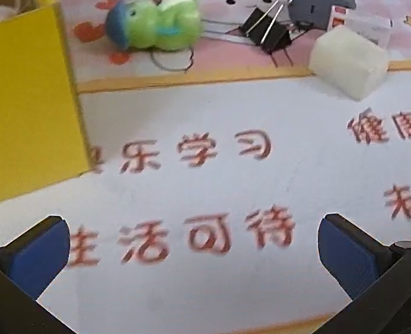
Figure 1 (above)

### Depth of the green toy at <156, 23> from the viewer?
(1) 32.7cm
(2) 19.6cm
1

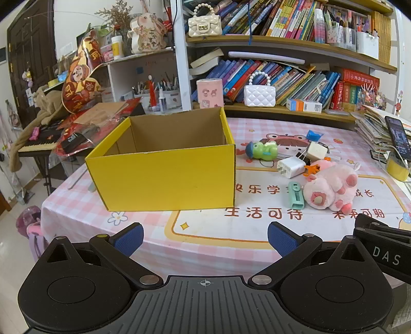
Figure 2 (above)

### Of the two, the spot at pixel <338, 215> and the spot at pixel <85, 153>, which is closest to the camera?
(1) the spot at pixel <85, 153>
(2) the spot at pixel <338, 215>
2

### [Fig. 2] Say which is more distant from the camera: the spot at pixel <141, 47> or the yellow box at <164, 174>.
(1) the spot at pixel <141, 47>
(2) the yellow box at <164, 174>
1

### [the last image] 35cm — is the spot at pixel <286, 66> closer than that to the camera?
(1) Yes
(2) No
2

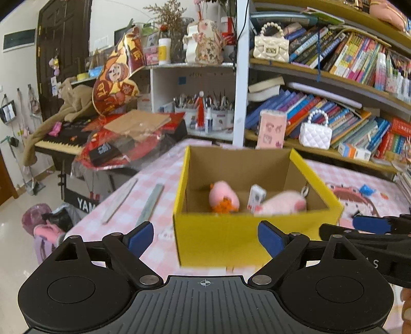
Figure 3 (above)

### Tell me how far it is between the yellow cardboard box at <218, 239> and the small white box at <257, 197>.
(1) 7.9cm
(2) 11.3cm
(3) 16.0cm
3

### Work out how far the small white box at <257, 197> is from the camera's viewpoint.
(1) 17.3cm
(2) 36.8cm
2

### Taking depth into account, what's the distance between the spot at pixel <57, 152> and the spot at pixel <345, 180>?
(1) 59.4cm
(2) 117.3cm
2

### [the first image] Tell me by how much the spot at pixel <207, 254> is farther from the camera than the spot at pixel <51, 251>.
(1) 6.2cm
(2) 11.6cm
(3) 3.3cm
2

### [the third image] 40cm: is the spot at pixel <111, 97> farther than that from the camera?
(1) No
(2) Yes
2

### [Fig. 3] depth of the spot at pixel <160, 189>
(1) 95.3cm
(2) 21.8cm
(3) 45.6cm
3

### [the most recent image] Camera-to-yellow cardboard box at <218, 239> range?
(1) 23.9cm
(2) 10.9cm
1

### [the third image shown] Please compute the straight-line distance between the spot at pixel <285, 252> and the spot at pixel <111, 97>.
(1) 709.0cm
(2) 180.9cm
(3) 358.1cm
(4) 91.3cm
4

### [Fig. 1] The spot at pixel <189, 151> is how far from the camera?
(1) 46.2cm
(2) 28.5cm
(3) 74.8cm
2

